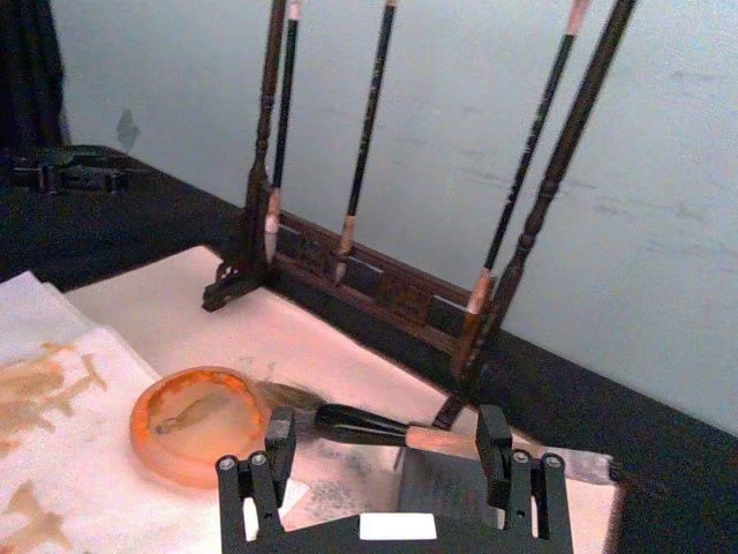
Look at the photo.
Q1. Please tell me the depth of the brush at (381,428) as seen from the camera. Give it in cm. Format: JSON
A1. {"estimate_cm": 30.3}

Q2. Where along the depth axis is the surface at (204,107), counting from the camera? Give it in cm. Format: JSON
A2. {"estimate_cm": 68.7}

Q3. Need the farther of the surface at (393,465) and the surface at (397,407) from the camera. Format: JSON
A3. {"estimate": "surface at (397,407)"}

Q4. Of the surface at (329,20) and the surface at (19,174), which one is farther from the camera? Format: JSON
A4. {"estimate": "surface at (329,20)"}

Q5. camera to the surface at (191,212) distance pls
Give it in cm. Format: JSON
A5. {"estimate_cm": 65.4}

Q6. Determine whether the surface at (453,177) is located at a distance greater than 100 centimetres from the camera. Format: JSON
A6. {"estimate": false}

